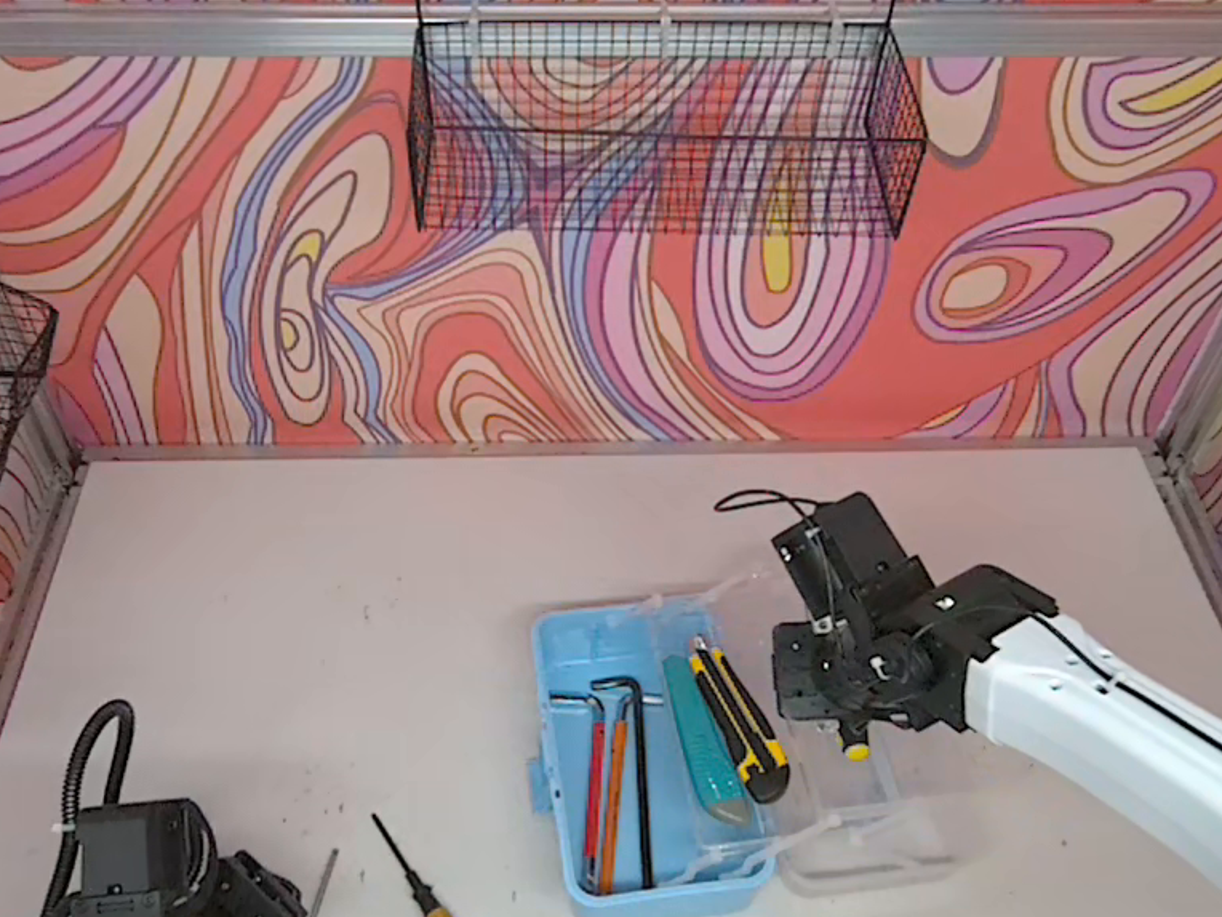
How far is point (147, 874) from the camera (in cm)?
66.4
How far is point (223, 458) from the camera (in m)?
1.279
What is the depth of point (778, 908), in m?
0.915
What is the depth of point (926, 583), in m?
0.684
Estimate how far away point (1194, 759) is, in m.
0.516
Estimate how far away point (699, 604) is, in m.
1.011
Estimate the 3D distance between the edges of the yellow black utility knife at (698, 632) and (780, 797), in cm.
15.7
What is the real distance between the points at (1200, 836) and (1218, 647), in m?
0.662
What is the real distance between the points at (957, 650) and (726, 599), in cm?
39.9
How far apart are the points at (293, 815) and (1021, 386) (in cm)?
85.3
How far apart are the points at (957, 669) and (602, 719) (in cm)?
46.5
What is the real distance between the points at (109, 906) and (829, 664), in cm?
44.9
